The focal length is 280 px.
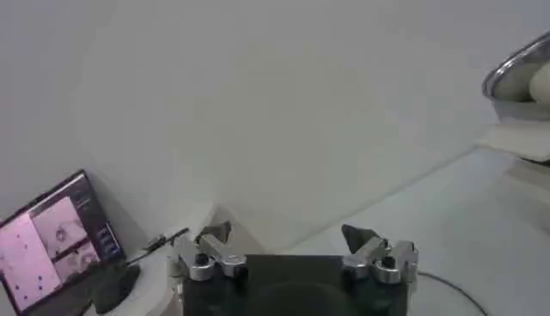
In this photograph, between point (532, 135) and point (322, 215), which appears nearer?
point (532, 135)

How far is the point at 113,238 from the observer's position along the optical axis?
0.679 m

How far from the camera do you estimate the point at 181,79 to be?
628 mm

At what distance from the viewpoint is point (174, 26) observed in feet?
1.954

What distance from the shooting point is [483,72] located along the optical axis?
1.965 feet

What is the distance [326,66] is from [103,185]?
2.017 ft

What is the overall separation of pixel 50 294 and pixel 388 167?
907mm

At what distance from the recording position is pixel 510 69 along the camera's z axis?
14.86 inches

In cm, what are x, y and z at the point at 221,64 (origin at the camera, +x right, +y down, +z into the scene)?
(-11.3, -20.3, 61.5)

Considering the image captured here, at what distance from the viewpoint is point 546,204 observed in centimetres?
27.9

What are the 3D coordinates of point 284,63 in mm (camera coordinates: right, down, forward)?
(23, -203, 608)

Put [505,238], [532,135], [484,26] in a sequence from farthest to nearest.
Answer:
[484,26]
[505,238]
[532,135]

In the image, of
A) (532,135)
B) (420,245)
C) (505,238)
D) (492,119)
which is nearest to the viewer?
(532,135)

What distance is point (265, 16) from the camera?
0.582 m

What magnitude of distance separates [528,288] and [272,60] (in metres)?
0.551

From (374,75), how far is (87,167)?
2.349ft

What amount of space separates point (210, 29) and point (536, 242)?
0.661 metres

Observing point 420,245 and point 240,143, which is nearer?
point 420,245

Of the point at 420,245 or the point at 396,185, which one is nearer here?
the point at 420,245

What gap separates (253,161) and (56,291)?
609 millimetres

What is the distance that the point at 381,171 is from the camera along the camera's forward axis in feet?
2.194

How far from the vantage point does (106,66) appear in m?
0.627

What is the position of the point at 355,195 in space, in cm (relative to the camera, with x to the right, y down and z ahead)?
(20.0, 9.0, 68.8)
